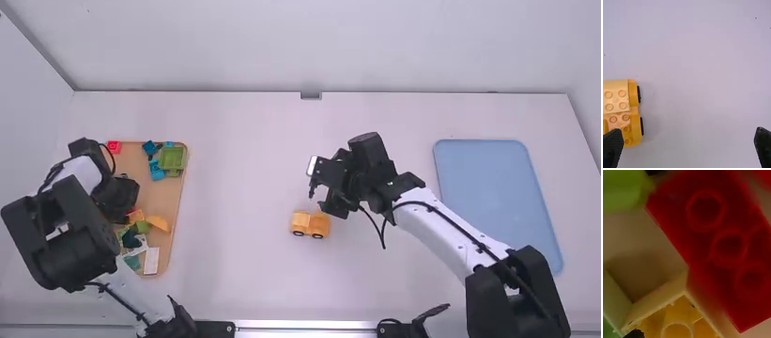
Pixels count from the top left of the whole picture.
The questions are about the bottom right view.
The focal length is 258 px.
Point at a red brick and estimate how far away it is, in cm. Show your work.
Location: (727, 244)
Edge pixels: (681, 172), (770, 317)
Apparent span = √((770 − 681)² + (317 − 172)²) = 170 px
Actual span ≈ 6.6 cm
Depth = focal length × actual span ÷ apparent span = 258 × 6.6 ÷ 170 = 10.0 cm
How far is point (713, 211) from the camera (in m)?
0.092
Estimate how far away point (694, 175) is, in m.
0.087
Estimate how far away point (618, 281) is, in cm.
12.5
